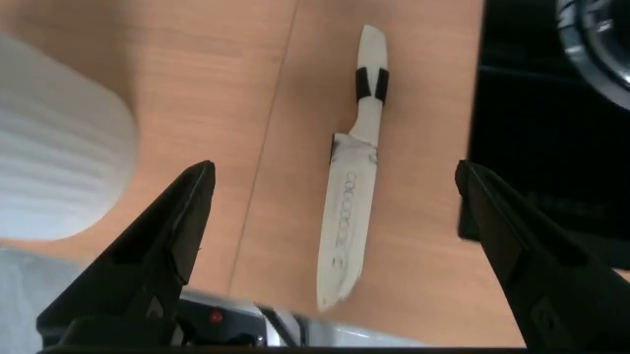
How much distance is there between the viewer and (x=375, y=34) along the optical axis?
362 millimetres

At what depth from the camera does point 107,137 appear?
0.967 feet

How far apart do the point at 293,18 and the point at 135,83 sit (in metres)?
0.202

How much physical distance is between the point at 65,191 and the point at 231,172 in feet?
0.469

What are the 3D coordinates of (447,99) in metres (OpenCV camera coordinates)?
(0.146, -0.084, 0.349)

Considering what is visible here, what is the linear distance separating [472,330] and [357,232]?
0.140 m

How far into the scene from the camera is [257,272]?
0.318 metres

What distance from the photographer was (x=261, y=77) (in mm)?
368

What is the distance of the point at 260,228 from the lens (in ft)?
1.075

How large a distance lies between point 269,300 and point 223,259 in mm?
61

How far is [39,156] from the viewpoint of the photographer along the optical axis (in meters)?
0.225

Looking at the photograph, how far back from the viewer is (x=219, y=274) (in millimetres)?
319

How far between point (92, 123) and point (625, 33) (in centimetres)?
53.2

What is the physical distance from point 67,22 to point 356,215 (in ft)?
1.409

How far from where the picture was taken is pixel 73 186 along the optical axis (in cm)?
26.4

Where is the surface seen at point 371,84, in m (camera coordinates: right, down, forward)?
(0.061, -0.097, 0.337)

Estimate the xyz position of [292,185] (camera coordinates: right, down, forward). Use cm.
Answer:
(-2.1, 0.9, 33.6)

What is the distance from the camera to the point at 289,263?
0.319m
